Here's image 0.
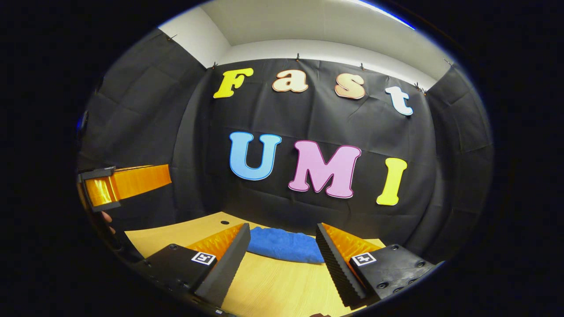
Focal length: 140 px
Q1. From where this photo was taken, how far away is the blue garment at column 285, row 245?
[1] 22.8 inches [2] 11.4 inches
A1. 1

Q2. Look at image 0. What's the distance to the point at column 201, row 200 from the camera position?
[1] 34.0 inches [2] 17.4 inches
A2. 1

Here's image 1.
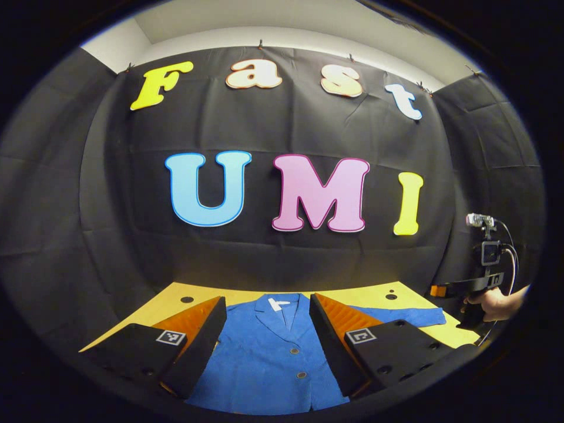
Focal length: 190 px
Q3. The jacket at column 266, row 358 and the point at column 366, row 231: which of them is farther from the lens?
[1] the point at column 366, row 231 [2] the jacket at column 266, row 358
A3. 1

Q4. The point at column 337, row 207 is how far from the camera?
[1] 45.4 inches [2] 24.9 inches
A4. 2

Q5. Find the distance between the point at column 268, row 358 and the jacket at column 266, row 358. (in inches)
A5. 0.2 inches.

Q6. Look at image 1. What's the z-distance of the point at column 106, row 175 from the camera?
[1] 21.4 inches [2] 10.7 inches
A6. 1

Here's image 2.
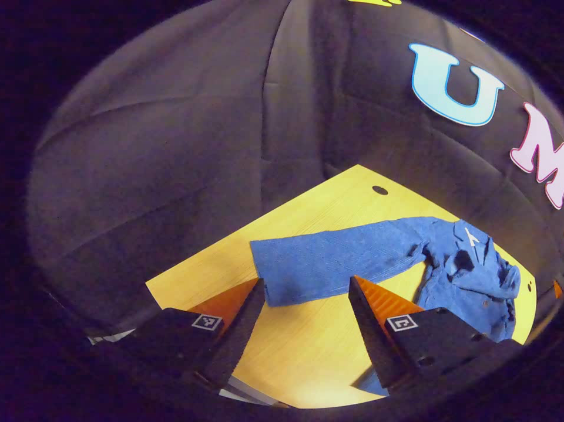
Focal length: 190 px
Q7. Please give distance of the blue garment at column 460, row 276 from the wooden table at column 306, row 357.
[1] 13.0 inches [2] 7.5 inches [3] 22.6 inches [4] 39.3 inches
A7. 1

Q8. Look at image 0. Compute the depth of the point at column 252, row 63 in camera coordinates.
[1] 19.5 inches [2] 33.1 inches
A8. 2

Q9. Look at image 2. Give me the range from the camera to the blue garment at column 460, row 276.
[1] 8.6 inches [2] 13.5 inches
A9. 1

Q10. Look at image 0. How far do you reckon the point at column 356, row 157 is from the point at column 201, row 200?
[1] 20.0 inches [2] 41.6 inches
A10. 2

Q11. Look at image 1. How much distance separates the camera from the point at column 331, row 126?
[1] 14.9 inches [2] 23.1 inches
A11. 2

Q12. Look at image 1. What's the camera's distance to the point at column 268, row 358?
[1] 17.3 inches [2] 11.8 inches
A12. 2

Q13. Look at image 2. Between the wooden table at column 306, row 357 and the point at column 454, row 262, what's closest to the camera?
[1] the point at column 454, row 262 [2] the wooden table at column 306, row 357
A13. 2

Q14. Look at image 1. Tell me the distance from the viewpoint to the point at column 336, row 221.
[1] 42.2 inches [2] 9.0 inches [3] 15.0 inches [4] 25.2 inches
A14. 4

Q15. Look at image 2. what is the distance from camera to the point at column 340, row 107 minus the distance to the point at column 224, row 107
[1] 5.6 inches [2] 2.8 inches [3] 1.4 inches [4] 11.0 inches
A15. 2

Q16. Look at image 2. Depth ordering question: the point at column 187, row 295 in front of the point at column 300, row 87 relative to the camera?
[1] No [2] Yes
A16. 2

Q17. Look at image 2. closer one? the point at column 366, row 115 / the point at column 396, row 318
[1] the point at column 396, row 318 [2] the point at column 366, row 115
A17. 1

